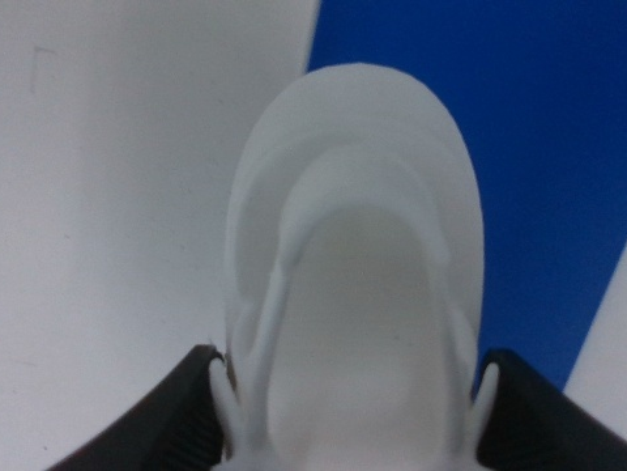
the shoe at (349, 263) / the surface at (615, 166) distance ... 7.6 centimeters.
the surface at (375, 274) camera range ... 15.7 centimeters.
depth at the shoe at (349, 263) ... 15.8 centimeters.
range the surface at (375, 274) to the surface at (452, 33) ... 6.7 centimeters.
